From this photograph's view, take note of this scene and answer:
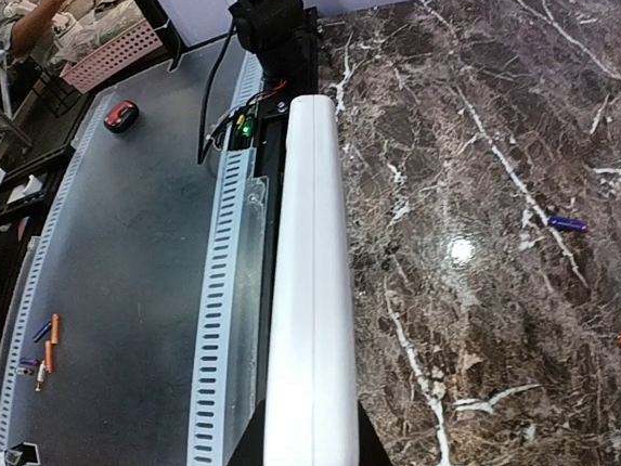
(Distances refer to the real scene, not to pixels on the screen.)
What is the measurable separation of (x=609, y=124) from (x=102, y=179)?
2.378 feet

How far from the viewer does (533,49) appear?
409 millimetres

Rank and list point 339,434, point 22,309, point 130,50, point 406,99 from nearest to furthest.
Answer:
point 339,434
point 406,99
point 22,309
point 130,50

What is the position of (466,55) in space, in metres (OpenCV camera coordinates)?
(0.213, -0.241, 0.437)

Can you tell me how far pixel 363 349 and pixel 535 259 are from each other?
6.79 inches

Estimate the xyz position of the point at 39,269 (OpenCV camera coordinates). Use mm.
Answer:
(-438, 60, 490)

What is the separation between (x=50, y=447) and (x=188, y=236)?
1.081 feet

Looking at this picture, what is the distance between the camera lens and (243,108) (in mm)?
504

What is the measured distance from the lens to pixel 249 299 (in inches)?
13.94

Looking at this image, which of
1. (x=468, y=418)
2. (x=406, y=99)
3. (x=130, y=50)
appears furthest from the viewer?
(x=130, y=50)

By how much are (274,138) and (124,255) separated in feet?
0.807

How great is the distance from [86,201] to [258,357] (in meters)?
0.413

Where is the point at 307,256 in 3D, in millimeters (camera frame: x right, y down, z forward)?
(-1, 5, 81)

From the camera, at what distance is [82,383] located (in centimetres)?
36.2

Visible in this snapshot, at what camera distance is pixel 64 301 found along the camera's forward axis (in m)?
0.434

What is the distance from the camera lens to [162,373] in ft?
1.117

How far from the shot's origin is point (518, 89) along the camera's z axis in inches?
15.11

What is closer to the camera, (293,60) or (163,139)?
(293,60)

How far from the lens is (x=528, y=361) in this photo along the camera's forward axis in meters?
0.251

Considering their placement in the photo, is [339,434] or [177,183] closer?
[339,434]

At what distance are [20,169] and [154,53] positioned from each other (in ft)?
1.328

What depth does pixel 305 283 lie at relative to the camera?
76mm

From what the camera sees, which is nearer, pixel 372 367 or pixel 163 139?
pixel 372 367
